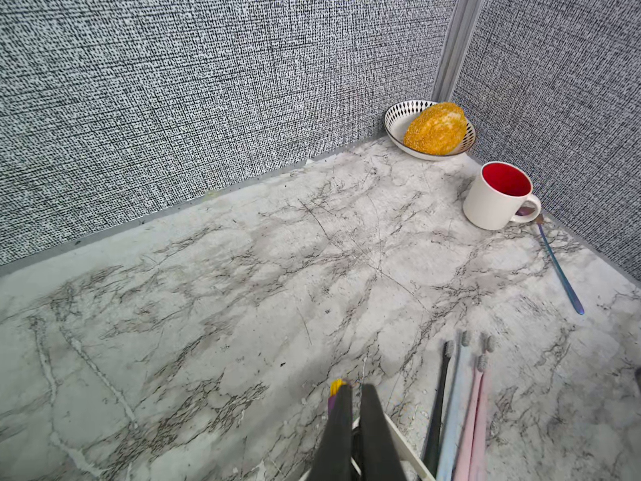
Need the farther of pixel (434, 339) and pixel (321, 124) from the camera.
Pixel (321, 124).

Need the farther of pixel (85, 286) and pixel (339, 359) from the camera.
Pixel (85, 286).

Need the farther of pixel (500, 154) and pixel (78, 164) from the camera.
Pixel (500, 154).

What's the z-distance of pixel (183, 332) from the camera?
Approximately 0.36 meters.

